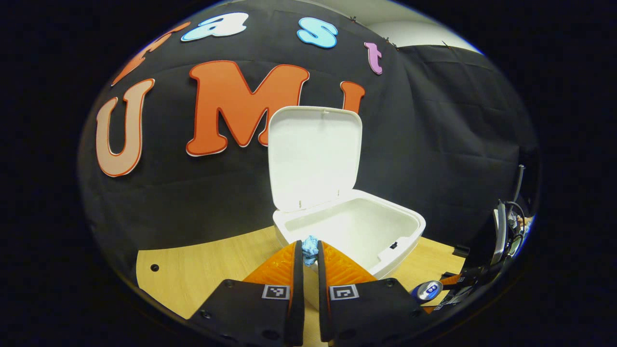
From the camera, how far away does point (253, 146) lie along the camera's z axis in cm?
41.6

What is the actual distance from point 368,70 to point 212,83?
0.652 m

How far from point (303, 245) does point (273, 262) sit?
43 mm

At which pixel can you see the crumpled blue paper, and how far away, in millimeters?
[310,249], 129 millimeters

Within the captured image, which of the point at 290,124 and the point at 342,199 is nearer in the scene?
the point at 290,124

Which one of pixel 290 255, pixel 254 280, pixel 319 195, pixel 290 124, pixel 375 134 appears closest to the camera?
pixel 254 280

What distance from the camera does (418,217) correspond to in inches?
8.19

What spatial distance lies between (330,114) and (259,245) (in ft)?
1.778

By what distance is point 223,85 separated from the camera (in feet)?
0.939

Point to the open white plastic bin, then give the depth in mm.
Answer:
(376, 231), 302 mm

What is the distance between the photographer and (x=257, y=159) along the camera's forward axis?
43.6 cm

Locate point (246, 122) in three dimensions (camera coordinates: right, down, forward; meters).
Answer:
(-0.169, -0.169, 0.372)

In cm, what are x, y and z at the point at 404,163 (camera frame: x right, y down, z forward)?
(47.7, -7.5, 65.8)

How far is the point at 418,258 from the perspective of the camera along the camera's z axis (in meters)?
0.345

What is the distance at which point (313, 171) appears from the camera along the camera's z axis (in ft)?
0.878

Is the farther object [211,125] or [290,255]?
[211,125]

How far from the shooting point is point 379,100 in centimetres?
60.4

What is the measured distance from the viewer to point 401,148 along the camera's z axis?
65.1cm

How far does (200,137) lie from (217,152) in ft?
0.224
